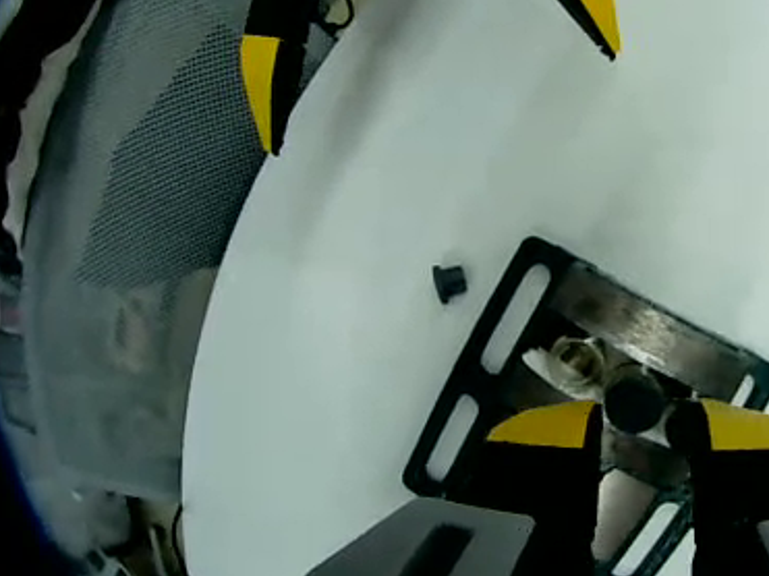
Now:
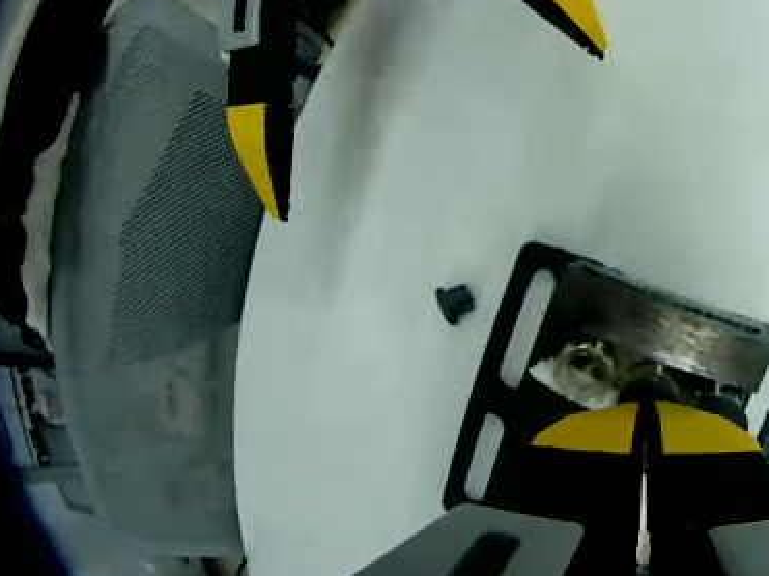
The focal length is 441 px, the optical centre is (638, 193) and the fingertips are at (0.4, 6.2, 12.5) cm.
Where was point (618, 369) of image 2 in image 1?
[607, 367]
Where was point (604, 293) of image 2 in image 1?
[602, 294]
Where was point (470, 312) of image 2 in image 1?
[461, 294]
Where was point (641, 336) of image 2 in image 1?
[633, 339]
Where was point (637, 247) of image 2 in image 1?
[631, 253]
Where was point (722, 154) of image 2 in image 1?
[720, 177]
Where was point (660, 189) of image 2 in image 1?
[655, 199]
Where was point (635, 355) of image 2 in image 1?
[623, 355]
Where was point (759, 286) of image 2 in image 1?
[739, 306]
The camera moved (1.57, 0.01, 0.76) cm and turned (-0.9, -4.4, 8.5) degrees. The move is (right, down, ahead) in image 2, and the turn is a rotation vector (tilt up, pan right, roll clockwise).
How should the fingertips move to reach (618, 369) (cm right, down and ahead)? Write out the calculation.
In image 1: (607, 367)
Lens distortion: small
Corrected for the turn = (607, 367) rotated by (0.9, 4.4, -8.5) degrees = (666, 359)
Disparity in x = 666 - 618 = 48 px
Pixels from centre = 666 - 638 = 28 px
Depth = (focal length * move right - pixels from centre * move ahead) / disparity = (441 * 1.57 - 28 * 0.76) / 48 = (692.37 - 21.28) / 48 = 671.09 / 48 = 14.0 cm
Right of the camera: about -0.7 cm
Down from the camera: about 5.9 cm
Offset = (right, down, depth) - fingertips = (-0.7, 5.9, 14.0) - (0.4, 6.2, 12.5) = (-1.1, -0.3, 1.5) cm
Between the fingers? maybe
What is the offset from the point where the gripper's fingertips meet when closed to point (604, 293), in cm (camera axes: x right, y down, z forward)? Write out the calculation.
In image 1: (602, 294)
Lens distortion: small
Corrected for the turn = (602, 294) rotated by (0.9, 4.4, -8.5) degrees = (651, 288)
Disparity in x = 651 - 604 = 47 px
Pixels from centre = 651 - 638 = 13 px
Depth = (focal length * move right - pixels from centre * move ahead) / disparity = (441 * 1.57 - 13 * 0.76) / 47 = (692.37 - 9.88) / 47 = 682.49 / 47 = 14.5 cm
Right of the camera = (x - centre x) * depth / focal length = (604 - 638) * 14.5 / 441 = -1.1 cm
Down from the camera = (y - centre y) * depth / focal length = (293 - 193) * 14.5 / 441 = 3.3 cm
Offset = (right, down, depth) - fingertips = (-1.1, 3.3, 14.5) - (0.4, 6.2, 12.5) = (-1.5, -2.9, 2.0) cm
Between the fingers? no
